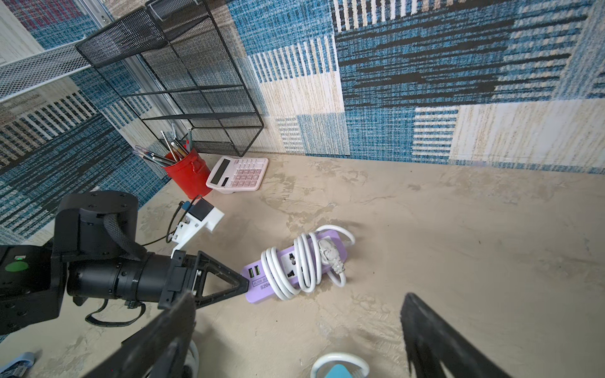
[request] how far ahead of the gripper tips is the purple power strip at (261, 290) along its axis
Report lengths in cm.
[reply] 14.8
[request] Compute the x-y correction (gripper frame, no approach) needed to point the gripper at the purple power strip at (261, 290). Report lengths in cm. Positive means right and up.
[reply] (-5.5, -17.1)
